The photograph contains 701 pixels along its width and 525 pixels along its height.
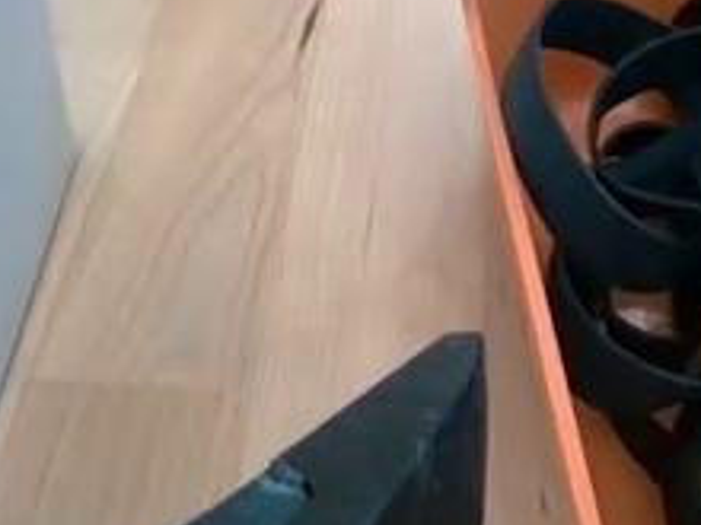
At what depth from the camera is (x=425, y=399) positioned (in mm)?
88

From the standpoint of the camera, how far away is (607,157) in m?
0.213

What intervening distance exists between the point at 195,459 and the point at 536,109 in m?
0.096

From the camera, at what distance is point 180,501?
20.9 centimetres

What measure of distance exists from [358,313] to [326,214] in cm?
3.1

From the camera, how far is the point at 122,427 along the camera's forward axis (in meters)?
0.221

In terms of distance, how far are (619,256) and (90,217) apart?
0.132 m

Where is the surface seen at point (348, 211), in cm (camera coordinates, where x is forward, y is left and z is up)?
(25.5, -0.1, 1.2)

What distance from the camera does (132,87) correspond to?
11.36 inches

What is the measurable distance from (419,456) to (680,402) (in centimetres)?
12.2

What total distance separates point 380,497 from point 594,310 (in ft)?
0.429

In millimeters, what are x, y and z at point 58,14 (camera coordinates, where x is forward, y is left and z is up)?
(311, 81, 71)

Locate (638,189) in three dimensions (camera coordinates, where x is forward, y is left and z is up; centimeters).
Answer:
(20.0, -5.7, 1.4)

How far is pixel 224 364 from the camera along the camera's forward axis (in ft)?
0.753

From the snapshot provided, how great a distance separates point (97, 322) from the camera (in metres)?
0.239

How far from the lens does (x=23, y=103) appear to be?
0.749 feet

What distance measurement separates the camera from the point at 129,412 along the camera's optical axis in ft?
0.733
